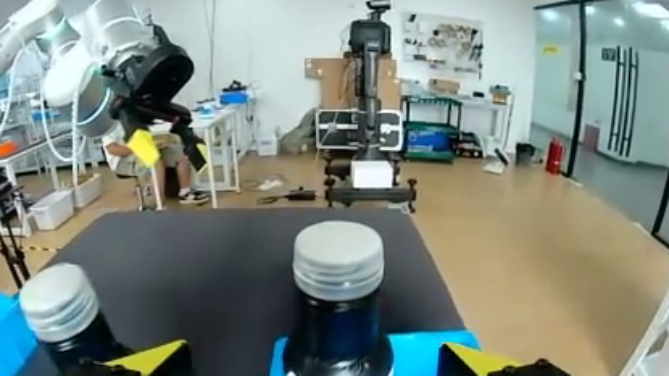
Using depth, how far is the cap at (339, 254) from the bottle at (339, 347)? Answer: approx 4.7 centimeters
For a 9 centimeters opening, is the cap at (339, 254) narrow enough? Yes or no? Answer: yes
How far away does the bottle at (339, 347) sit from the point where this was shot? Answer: About 15.3 centimeters.
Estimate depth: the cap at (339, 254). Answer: Its depth is about 14.1 centimeters.
